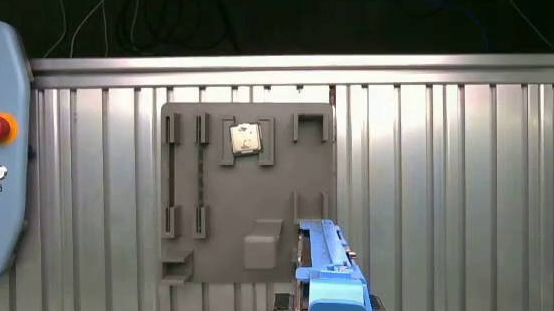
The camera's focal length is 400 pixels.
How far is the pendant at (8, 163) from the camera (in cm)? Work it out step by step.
True span ≈ 28.0 cm
Endpoints: (8, 266), (9, 25)
Span in pixels = √((9 - 8)² + (266 - 25)²) = 241 px
Depth = focal length · true span / span in pixels = 400 · 28.0 / 241 = 46.5 cm
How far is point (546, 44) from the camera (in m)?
1.341
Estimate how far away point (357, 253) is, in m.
0.490
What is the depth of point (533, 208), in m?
0.493
